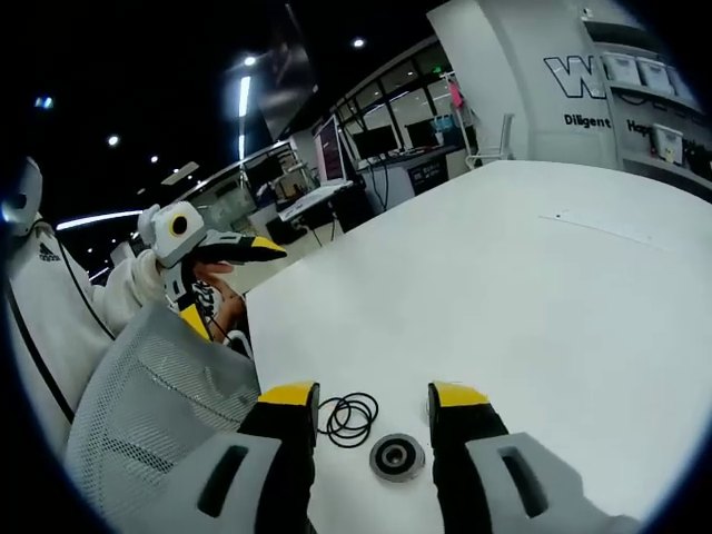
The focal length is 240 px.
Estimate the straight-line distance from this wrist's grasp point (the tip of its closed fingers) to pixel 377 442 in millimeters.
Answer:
78

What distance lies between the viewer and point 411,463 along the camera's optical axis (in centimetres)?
12.8

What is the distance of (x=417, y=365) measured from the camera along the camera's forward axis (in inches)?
8.96

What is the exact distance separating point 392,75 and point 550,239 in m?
4.235

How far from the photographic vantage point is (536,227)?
13.80 inches

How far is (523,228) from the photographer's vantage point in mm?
366

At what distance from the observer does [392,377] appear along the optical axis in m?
0.225

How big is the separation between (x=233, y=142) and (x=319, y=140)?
181.82 inches

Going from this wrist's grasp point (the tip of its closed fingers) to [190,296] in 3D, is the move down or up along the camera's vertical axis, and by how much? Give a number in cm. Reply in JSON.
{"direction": "up", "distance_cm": 3.6}

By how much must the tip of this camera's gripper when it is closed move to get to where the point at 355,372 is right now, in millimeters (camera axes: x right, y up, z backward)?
(-16, -48, -122)

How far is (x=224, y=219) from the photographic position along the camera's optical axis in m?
4.633

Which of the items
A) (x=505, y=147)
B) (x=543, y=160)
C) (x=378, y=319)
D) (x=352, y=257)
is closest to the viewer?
(x=378, y=319)

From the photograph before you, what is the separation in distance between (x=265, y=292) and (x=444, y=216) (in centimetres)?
46.4

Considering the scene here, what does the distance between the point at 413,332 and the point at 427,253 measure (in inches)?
7.45

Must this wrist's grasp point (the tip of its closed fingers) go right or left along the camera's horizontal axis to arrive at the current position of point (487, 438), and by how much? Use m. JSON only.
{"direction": "right", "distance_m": 0.036}

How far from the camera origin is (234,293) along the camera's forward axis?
897 mm

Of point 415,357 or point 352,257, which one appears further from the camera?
point 352,257

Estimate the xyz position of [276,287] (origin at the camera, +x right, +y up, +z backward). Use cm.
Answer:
(-21.0, -3.2, -52.4)

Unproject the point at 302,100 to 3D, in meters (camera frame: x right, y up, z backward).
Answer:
(-0.189, 0.510, -0.539)

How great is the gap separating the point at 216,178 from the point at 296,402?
5.972m

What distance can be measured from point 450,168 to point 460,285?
2.263m

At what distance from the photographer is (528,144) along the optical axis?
0.839m

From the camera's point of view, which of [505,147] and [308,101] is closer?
[308,101]

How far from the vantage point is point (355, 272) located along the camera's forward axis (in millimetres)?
448

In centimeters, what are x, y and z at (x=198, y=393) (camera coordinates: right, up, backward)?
(-24.8, -17.7, -25.0)

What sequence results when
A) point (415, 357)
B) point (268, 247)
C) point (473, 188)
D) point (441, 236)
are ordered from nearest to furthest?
1. point (415, 357)
2. point (268, 247)
3. point (441, 236)
4. point (473, 188)

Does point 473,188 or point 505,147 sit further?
point 505,147
